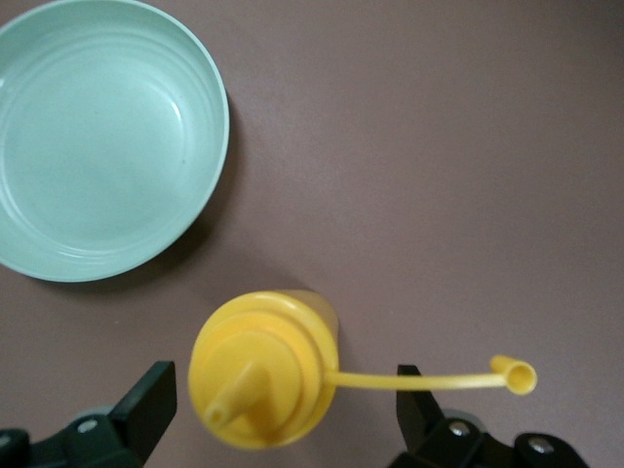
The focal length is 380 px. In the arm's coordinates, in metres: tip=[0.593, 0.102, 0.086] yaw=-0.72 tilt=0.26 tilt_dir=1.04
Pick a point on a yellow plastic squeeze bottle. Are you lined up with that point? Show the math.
Yellow plastic squeeze bottle: pixel (265, 375)
Spot straight below the gripper: (289, 372)
Offset right in the picture ≈ -0.001 m
Offset up in the picture ≈ 0.013 m
Picture right, in the arm's axes = (cos(yaw), sin(yaw)) = (cos(-0.72), sin(-0.72)) = (0.752, -0.659)
Picture up, in the arm's axes = (-sin(yaw), cos(yaw)) = (0.659, 0.752)
Move = offset right × picture right + offset up × picture up = -0.001 × (0.752, -0.659) + 0.013 × (0.659, 0.752) = (0.008, 0.010) m
Target = tip + move = (0.593, 0.102) + (0.008, 0.010) = (0.601, 0.112) m
Length of the move = √(0.008² + 0.010²) = 0.013 m
Lined up (within 0.02 m)? 0.013 < 0.02, so yes
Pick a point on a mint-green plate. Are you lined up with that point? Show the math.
Mint-green plate: pixel (115, 117)
Spot straight below the gripper: (289, 372)
Offset right in the picture ≈ -0.137 m
Offset up in the picture ≈ 0.163 m
Picture right, in the arm's axes = (cos(yaw), sin(yaw)) = (cos(-0.72), sin(-0.72)) = (0.752, -0.659)
Picture up, in the arm's axes = (-sin(yaw), cos(yaw)) = (0.659, 0.752)
Move = offset right × picture right + offset up × picture up = -0.137 × (0.752, -0.659) + 0.163 × (0.659, 0.752) = (0.004, 0.213) m
Target = tip + move = (0.593, 0.102) + (0.004, 0.213) = (0.597, 0.315) m
Length of the move = √(0.004² + 0.213²) = 0.213 m
Lined up (within 0.02 m)? 0.213 ≥ 0.02, so no
